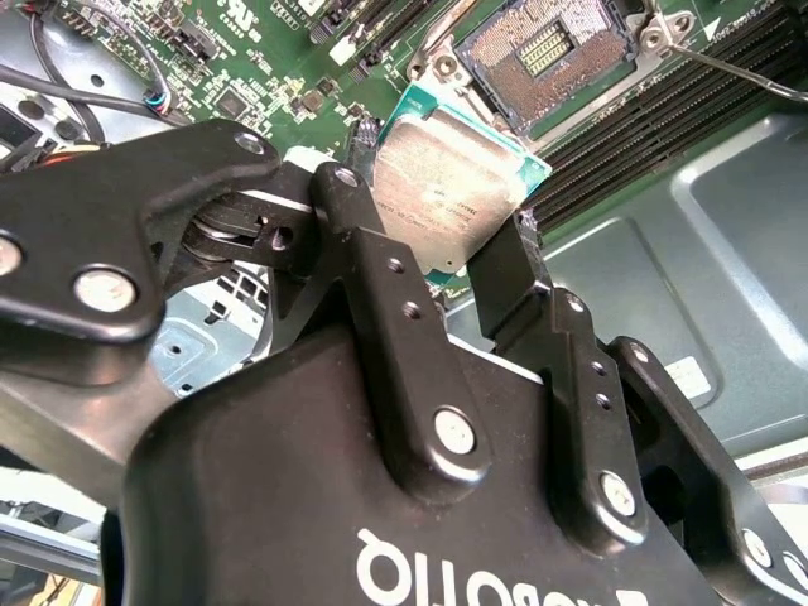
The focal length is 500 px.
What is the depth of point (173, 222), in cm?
8.6
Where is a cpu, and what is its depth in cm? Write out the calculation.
Location: (448, 191)
Edge pixels: (386, 124), (496, 228)
Size in the image = sqrt((496 - 386)^2 + (228 - 124)^2) = 151 px
True size: about 4.5 cm
Depth = focal length * true size / size in the image = 500 * 4.5 / 151 = 14.9 cm
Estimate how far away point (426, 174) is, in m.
0.14
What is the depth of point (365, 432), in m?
0.07
